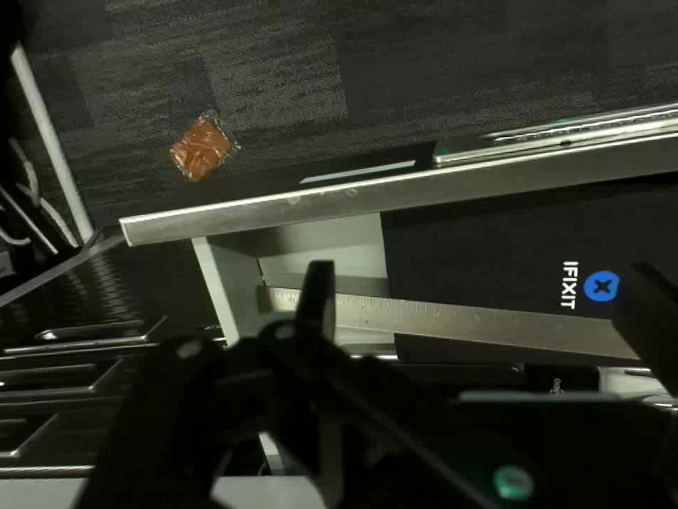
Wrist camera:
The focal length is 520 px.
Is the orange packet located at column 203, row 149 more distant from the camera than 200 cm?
No
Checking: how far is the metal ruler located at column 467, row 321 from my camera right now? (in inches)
13.0 in
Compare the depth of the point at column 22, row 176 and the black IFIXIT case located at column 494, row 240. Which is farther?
The point at column 22, row 176
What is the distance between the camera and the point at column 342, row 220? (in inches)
14.1 in
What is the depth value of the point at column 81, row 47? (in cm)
115.2 cm
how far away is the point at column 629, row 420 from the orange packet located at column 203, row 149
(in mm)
1169 mm
